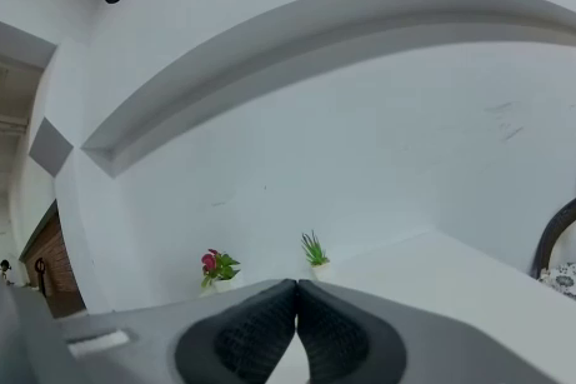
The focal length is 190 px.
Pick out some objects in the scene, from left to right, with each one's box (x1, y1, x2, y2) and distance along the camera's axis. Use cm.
- small green potted plant: [201, 249, 242, 293], 48.8 cm
- white flower vase: [212, 271, 245, 293], 48.9 cm
- small green potted plant: [302, 231, 330, 280], 47.9 cm
- white flower vase: [311, 261, 332, 281], 45.9 cm

